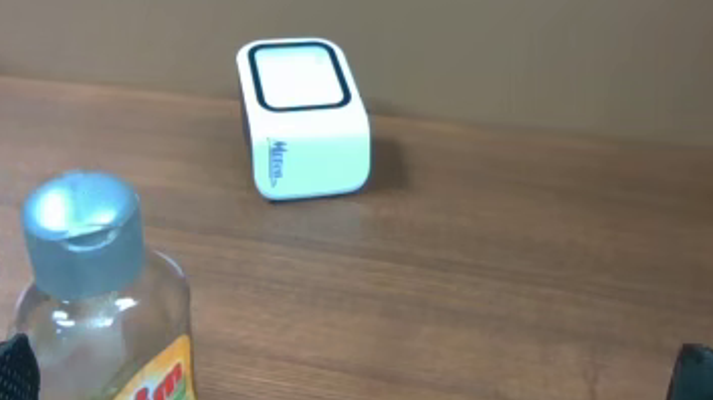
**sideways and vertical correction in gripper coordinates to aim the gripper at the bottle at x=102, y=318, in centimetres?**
7.2 cm left; 5.3 cm down

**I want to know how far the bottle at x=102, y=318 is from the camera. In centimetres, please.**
18.6 cm

